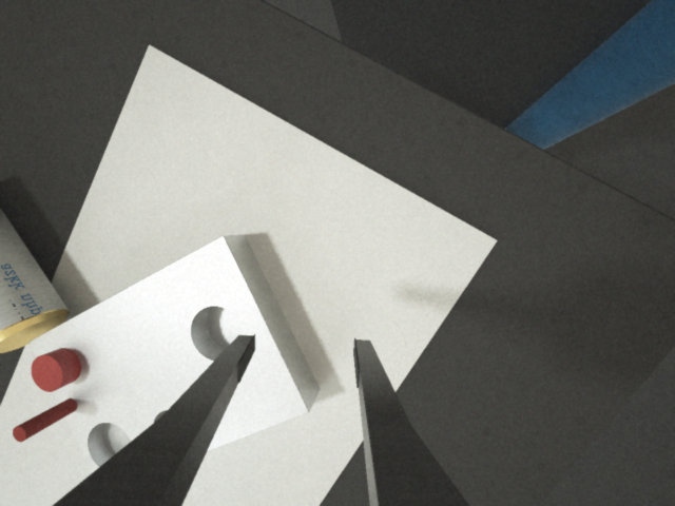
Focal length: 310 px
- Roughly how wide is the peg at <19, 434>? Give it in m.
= 0.011
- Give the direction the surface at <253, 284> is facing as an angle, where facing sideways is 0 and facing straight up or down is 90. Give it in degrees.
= 1
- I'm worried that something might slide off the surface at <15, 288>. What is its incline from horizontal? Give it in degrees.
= 69
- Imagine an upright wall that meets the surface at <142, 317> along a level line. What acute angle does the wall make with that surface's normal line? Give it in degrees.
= 0
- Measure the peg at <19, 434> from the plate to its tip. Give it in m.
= 0.033
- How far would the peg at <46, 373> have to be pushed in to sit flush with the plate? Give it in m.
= 0.013
